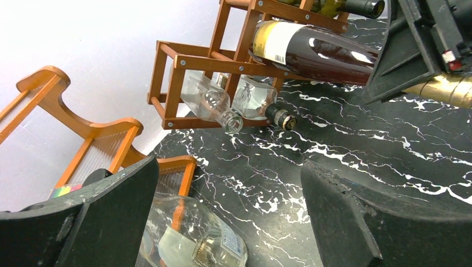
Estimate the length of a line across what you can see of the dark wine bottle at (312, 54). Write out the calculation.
Physical size ≈ 6.7 cm
Opposite edges: (306, 77), (320, 29)
Apparent size = √((320 − 306)² + (77 − 29)²) = 50 px
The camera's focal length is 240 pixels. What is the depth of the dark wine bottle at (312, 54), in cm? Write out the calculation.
Depth = focal length × physical size ÷ apparent size = 240 × 6.7 ÷ 50 = 32.2 cm
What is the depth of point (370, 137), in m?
0.40
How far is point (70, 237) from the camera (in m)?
0.07
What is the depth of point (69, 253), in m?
0.07
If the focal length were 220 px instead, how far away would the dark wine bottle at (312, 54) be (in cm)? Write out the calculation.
Depth = focal length × physical size ÷ apparent size = 220 × 6.7 ÷ 50 = 29.5 cm
